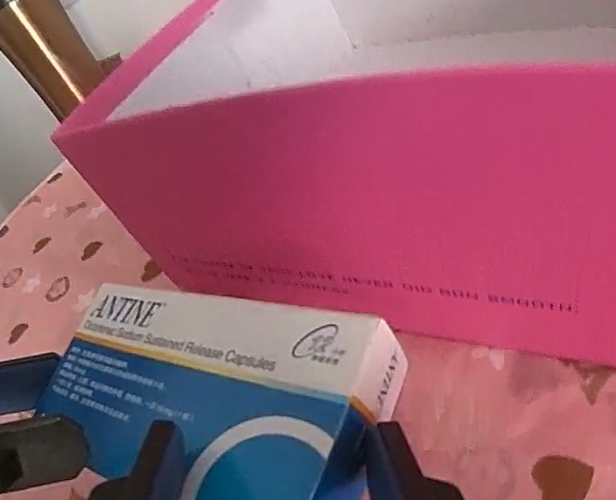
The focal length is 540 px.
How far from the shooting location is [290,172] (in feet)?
0.51

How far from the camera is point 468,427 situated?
0.16m

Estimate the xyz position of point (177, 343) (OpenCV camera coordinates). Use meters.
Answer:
(-0.037, 0.026, 0.146)

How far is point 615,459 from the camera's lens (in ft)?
0.42

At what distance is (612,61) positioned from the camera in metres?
0.26

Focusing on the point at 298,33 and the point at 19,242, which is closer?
the point at 298,33

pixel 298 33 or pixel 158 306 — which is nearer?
pixel 158 306

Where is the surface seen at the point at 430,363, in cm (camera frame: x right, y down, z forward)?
(4.3, 3.9, 18.2)

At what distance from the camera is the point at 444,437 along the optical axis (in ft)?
0.52

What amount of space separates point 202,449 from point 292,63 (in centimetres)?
27.8

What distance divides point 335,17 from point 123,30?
31.4 centimetres

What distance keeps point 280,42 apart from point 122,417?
10.46 inches

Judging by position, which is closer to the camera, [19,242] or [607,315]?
[607,315]

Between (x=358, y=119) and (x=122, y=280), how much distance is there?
21.8cm

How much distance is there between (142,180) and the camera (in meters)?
0.20

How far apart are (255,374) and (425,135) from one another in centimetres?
7.0

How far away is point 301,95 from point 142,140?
0.239 ft

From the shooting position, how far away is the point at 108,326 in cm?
16.4

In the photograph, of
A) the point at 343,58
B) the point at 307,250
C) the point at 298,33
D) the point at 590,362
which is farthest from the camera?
the point at 343,58

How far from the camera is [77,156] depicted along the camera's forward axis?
0.21m

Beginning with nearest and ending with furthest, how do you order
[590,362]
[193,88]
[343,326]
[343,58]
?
[343,326] < [590,362] < [193,88] < [343,58]

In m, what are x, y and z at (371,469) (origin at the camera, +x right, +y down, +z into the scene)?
(0.014, 0.046, 0.106)

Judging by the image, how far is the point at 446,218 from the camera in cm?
13.9
